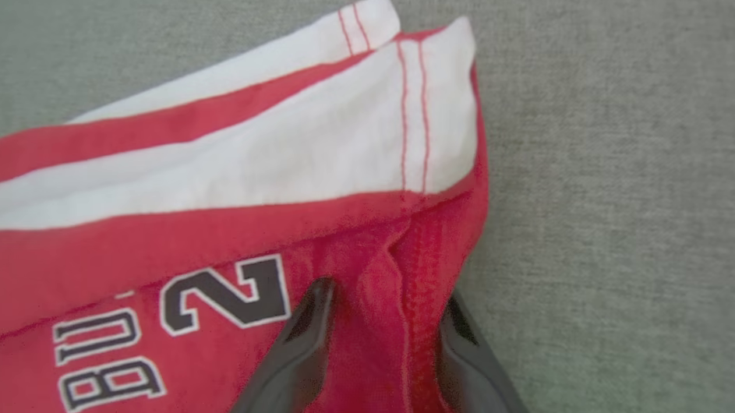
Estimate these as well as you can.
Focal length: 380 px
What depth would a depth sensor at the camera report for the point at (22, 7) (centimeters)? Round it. 18cm
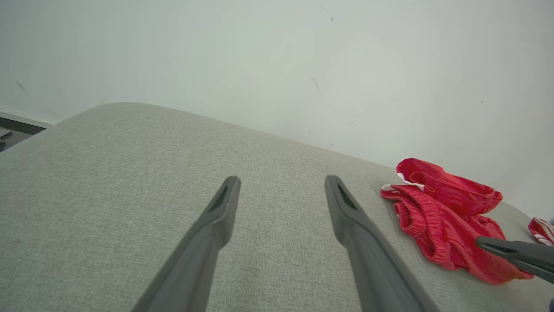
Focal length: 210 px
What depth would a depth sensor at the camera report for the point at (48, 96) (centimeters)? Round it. 65cm
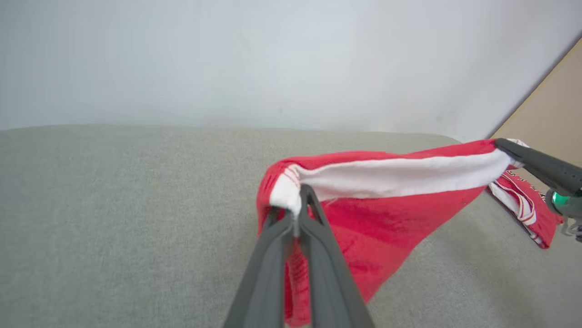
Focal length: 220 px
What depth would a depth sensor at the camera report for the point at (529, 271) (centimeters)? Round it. 30cm
